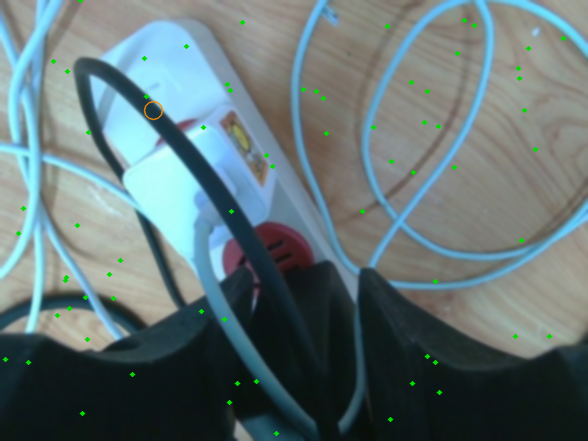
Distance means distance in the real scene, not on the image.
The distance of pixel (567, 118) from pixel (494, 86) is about 3.8 centimeters.
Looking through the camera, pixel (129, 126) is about 14.7 centimeters away.
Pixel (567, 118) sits 16.7 centimeters from the camera.
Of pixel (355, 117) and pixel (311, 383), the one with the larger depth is pixel (355, 117).
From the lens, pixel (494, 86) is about 16.2 centimeters away.
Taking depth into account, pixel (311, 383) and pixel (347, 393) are 1.6 centimeters apart.
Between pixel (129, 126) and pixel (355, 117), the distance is 8.9 centimeters.
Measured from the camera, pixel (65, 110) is 16.6 centimeters away.
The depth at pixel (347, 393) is 11.0 centimeters.
